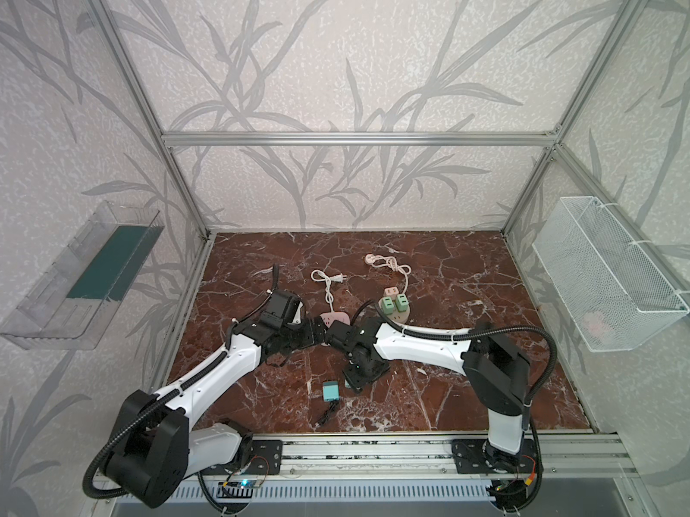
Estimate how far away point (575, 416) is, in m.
0.815
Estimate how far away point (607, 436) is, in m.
0.810
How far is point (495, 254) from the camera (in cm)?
117.5
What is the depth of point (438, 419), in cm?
81.3
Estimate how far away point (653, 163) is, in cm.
69.8
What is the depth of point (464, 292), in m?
1.070
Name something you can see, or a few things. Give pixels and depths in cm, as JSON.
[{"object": "beige power strip cable", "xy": [375, 260], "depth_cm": 112.6}, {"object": "aluminium front rail", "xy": [570, 456], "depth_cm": 76.9}, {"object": "white wire mesh basket", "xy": [623, 310], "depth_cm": 62.5}]
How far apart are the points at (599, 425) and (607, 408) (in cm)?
6.5
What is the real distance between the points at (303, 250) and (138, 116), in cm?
63.2
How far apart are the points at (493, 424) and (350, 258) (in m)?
0.692
